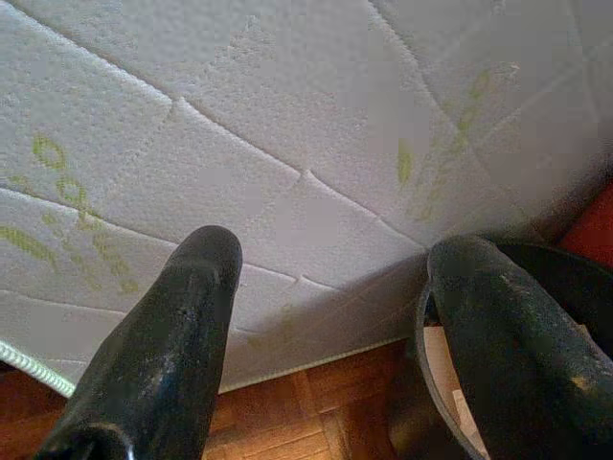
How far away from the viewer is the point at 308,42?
217 millimetres

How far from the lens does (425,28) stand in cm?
23.4

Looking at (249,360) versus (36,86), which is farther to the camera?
(249,360)

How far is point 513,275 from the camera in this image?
2.92 inches

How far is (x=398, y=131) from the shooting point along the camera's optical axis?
294mm

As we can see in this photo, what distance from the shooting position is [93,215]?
267 mm

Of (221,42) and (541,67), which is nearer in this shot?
(221,42)

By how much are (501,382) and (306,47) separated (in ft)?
0.666

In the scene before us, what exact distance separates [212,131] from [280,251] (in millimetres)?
153

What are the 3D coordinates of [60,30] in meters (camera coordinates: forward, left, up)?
(0.176, 0.111, 0.092)

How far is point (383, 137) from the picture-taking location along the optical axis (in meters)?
0.294

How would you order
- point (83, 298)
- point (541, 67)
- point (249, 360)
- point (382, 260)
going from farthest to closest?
point (249, 360) → point (382, 260) → point (83, 298) → point (541, 67)

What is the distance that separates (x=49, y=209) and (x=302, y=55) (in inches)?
7.45

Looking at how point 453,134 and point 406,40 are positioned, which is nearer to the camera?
point 406,40

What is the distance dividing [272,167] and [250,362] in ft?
1.224

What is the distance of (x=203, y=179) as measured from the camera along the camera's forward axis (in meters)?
0.271

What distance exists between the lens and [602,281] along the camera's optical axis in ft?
1.417

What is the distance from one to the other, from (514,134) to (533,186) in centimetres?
10.8

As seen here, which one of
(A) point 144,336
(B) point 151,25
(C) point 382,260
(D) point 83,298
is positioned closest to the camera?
(A) point 144,336

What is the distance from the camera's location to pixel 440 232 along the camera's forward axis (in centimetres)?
43.4

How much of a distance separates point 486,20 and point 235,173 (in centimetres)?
19.3

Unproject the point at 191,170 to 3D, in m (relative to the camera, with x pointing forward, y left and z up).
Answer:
(0.261, 0.077, 0.042)

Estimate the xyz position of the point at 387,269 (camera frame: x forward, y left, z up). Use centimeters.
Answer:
(46.0, -9.8, -4.5)
